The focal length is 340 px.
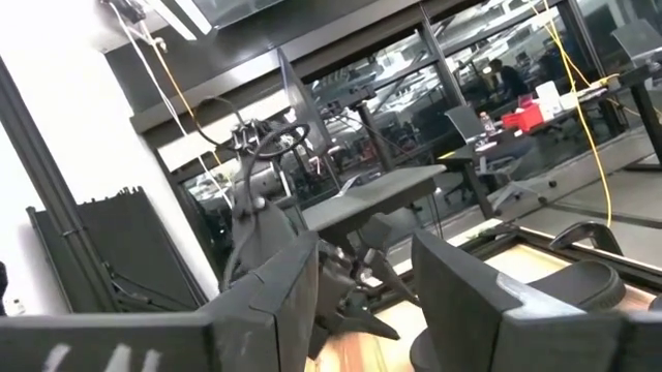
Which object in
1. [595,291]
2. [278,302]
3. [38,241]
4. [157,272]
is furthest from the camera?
[157,272]

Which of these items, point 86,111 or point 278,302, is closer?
point 278,302

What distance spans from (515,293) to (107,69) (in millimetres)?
4568

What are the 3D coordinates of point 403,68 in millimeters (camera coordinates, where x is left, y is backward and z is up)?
(-719, -3660, 1289)

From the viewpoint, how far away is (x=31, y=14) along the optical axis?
284.6 centimetres

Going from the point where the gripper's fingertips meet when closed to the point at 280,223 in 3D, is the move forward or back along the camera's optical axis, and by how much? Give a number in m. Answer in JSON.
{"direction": "forward", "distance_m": 0.260}

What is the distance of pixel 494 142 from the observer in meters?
2.345

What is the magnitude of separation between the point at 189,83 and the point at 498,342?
4045 mm

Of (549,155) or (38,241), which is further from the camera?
(549,155)

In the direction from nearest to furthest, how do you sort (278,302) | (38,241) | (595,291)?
1. (278,302)
2. (595,291)
3. (38,241)

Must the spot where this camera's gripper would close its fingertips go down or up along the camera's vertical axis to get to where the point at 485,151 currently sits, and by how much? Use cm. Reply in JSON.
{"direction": "up", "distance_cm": 26.2}

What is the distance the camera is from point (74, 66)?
3272mm

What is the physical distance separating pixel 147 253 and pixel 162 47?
2.164 metres

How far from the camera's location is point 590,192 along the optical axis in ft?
9.679

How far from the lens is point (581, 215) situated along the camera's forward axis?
2.605 meters

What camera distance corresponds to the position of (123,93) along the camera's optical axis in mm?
3627

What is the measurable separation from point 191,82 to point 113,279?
3442 millimetres

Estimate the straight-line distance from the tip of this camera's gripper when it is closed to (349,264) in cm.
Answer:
26.8

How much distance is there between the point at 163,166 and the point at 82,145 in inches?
29.88

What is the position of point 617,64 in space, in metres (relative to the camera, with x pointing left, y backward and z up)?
(-3.014, -3.590, 1.321)

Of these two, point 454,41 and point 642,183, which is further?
point 454,41

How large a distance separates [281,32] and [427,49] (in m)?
1.588

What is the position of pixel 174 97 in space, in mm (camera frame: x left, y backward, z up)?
(1763, -3590, 958)

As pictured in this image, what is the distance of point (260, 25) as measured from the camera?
140.23 inches

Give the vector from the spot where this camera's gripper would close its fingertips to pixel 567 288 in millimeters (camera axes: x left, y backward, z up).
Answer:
(-265, -290, -105)

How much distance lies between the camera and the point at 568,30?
369.2 cm

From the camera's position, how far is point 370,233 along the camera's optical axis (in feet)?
1.264
